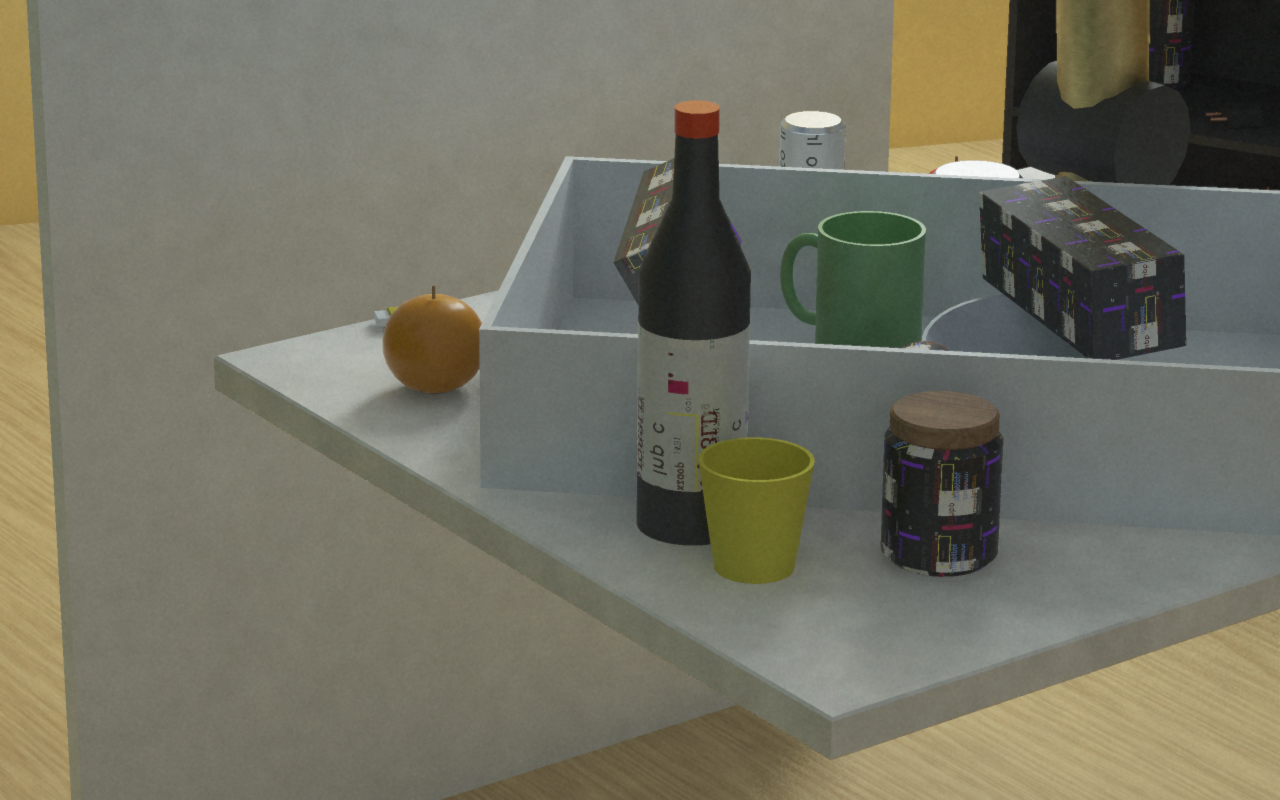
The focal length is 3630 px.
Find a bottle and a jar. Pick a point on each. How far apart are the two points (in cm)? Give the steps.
Bottle: pixel (689, 337), depth ≈ 242.8 cm
Jar: pixel (942, 483), depth ≈ 240.8 cm
Gap in the image plane ≈ 19.4 cm
Depth gap = 242.8 - 240.8 = 2.0 cm
Distance = sqrt(gap in the image plane^2 + depth gap^2) = sqrt(19.4^2 + 2.0^2) = 19.5 cm
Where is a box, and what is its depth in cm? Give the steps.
Position in the image: (1083, 269)
Edges: (1044, 325), (1119, 212)
Apparent span = sqrt((1119 - 1044)^2 + (325 - 212)^2) = 136 px
Physical span ≈ 10.1 cm
Distance from the camera = focal length * physical span / apparent span = 3630 * 10.1 / 136 = 269.6 cm
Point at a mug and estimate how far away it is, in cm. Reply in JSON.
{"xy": [863, 279], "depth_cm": 274.0}
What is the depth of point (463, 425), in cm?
268.5
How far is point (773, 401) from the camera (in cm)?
252.2
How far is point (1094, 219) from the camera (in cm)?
267.5
